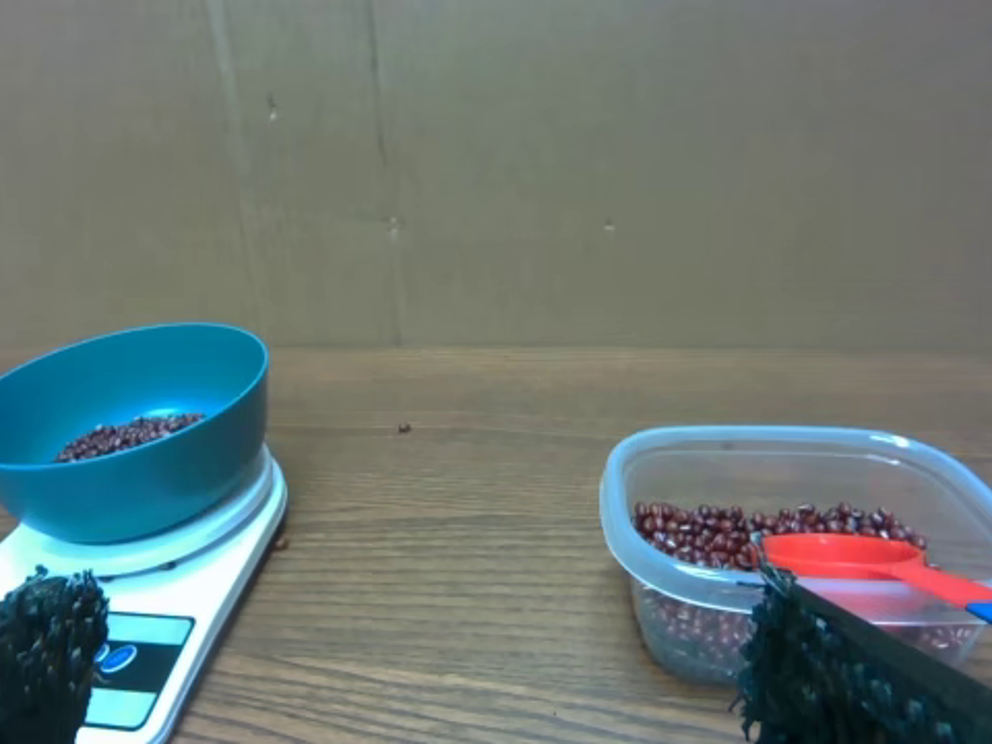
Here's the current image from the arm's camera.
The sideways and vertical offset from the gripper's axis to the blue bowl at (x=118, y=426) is 20.6 centimeters left and 14.4 centimeters down.
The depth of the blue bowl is 43.5 centimeters.
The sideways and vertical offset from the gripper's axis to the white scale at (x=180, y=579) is 13.0 centimeters left and 16.8 centimeters down.
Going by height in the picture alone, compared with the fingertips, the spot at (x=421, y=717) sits lower.
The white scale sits 34.0 centimeters from the camera.
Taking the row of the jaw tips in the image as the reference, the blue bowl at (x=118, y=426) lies above it.
